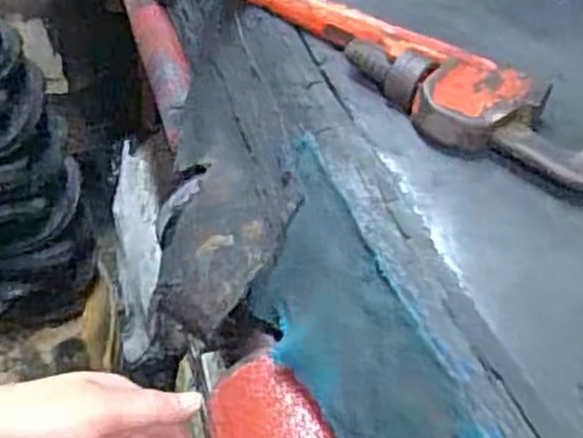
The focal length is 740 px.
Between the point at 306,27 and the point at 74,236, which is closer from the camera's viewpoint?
the point at 306,27

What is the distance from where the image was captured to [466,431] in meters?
0.27

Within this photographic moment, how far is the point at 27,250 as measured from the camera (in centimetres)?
78.4

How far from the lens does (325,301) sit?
0.36 meters

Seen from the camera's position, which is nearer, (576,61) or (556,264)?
(556,264)

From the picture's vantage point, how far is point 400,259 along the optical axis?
32.9 cm

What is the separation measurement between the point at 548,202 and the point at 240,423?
20.3 centimetres

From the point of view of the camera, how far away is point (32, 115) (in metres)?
0.75

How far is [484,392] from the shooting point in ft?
0.91

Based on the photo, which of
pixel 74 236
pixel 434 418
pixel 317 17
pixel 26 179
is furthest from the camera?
pixel 74 236

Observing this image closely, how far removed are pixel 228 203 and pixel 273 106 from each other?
7.3cm

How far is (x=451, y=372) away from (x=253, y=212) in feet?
0.63

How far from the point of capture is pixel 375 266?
0.33 m

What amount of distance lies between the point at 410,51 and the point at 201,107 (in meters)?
0.19

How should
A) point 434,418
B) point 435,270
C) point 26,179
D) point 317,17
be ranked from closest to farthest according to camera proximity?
1. point 434,418
2. point 435,270
3. point 317,17
4. point 26,179

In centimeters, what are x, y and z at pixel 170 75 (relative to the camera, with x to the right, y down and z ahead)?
(-10.7, -12.7, 66.1)

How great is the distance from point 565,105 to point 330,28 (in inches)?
6.03

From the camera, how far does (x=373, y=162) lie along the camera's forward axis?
1.255 feet

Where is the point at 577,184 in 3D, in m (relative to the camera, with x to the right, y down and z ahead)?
(0.146, -0.018, 0.373)

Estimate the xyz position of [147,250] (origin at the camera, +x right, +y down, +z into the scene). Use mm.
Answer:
(-210, 45, 1090)

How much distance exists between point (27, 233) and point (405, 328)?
0.56m

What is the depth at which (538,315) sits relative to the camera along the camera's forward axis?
319 mm
